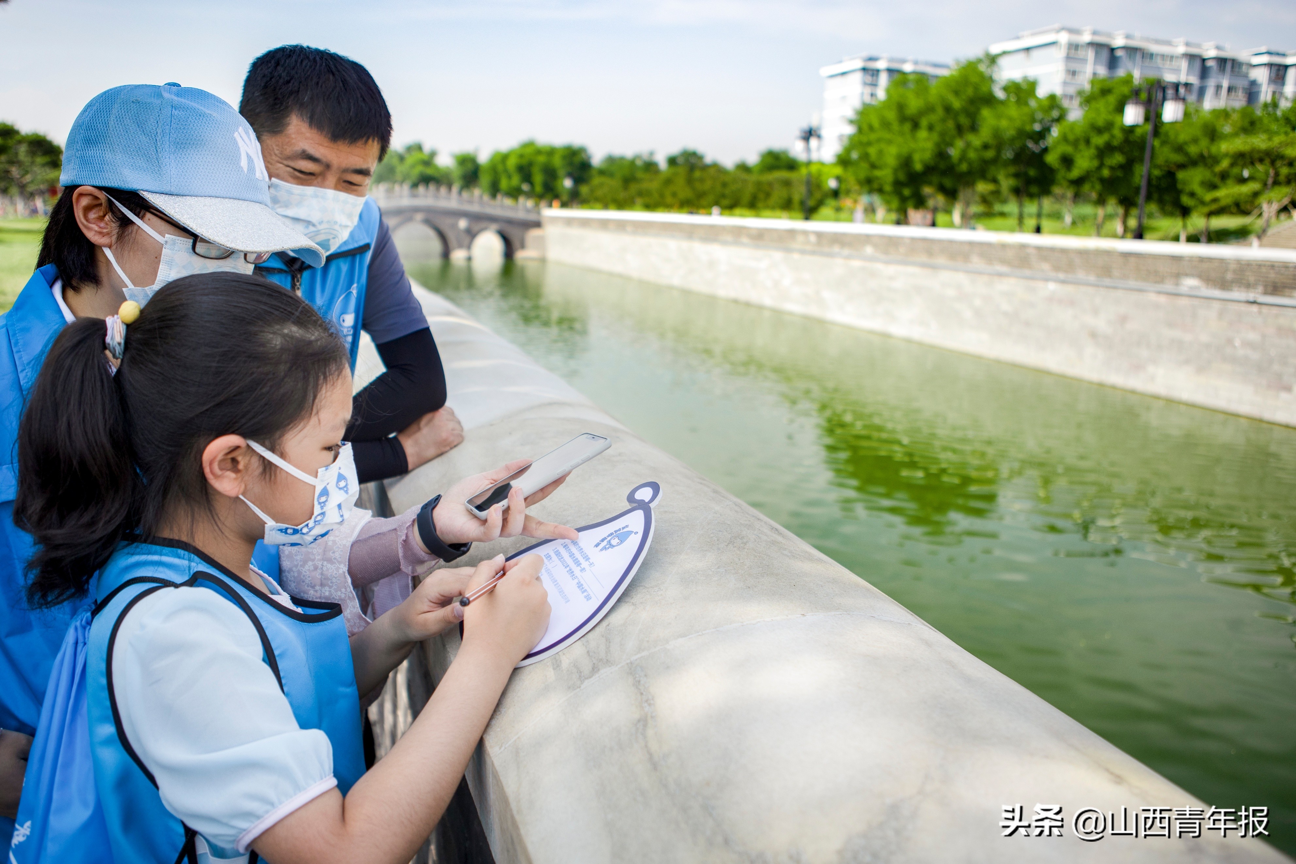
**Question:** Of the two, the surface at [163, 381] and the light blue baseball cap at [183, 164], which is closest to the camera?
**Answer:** The surface at [163, 381].

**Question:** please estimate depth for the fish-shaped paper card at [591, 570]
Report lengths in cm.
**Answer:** Approx. 88.8 cm.

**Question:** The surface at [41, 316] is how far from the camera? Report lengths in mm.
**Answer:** Approx. 892 mm.

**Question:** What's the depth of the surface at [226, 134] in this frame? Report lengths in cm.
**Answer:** Approx. 98.0 cm.

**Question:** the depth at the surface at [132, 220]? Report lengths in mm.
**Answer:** Approx. 950 mm.

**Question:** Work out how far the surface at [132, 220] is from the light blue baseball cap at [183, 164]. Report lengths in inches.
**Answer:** Approx. 2.9 in.

